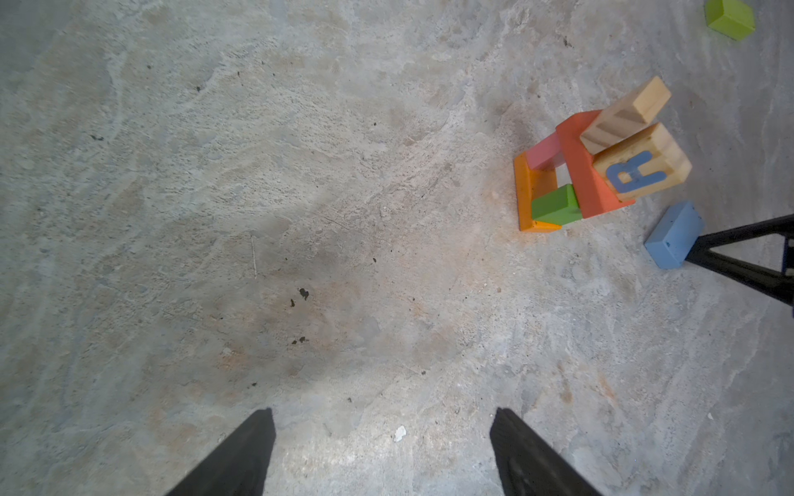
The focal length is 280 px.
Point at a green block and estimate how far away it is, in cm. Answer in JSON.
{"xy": [555, 209], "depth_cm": 19.0}
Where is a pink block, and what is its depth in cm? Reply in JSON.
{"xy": [544, 156], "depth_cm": 20.2}
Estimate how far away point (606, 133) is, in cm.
15.7
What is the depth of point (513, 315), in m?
0.213
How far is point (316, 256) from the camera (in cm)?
17.7
